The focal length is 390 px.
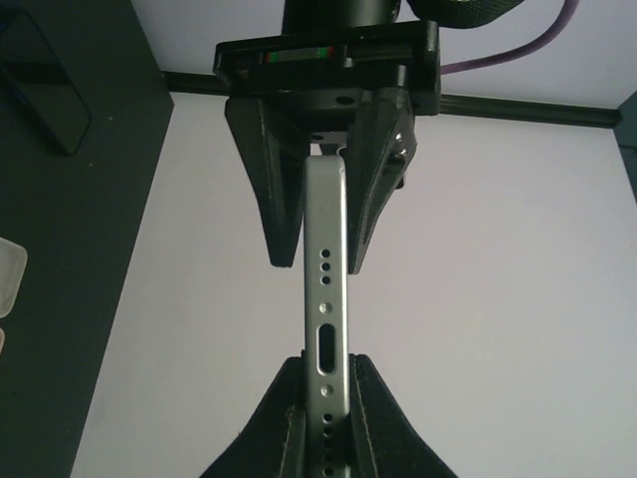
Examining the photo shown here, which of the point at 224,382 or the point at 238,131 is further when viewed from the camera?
the point at 224,382

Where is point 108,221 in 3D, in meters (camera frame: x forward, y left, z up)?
(0.594, 0.315, 0.029)

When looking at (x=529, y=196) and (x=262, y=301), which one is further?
(x=529, y=196)

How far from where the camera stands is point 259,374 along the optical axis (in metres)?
0.608

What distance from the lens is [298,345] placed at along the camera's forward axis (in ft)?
2.059

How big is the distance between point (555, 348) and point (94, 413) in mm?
740

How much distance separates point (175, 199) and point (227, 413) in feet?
1.265

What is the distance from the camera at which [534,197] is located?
0.754 m

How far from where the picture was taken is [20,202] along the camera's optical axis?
1.352ft

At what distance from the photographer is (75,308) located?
0.525 meters

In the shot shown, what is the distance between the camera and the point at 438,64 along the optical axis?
0.542 ft

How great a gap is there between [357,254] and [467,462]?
1.807ft

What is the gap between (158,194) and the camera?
2.383ft

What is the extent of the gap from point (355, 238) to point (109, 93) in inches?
21.84

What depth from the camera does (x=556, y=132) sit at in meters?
0.826

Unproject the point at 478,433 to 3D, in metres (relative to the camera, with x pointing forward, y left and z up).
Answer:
(0.584, -0.248, -0.293)

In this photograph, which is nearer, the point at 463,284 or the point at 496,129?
the point at 463,284

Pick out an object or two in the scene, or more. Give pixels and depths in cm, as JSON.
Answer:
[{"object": "charging port", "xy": [325, 350], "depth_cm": 7.0}, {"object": "dark slab", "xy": [44, 90], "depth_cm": 42.1}]
